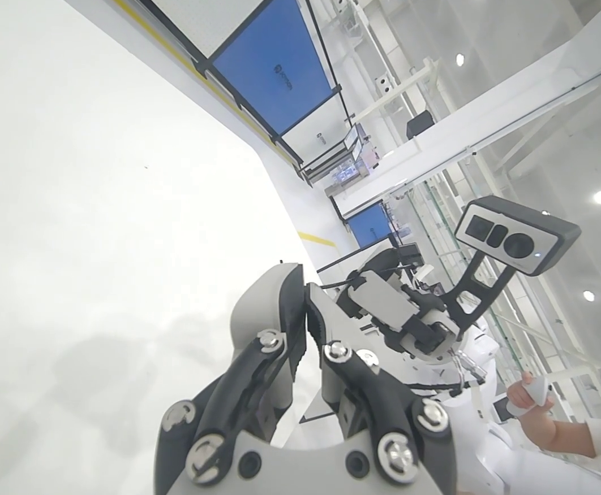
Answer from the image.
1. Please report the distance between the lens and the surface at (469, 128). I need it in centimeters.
Roughly 337.2 cm.
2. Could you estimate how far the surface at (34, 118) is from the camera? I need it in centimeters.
Roughly 23.1 cm.
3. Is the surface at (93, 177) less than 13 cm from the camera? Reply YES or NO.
NO.
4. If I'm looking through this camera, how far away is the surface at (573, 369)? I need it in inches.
Roughly 141.6 in.
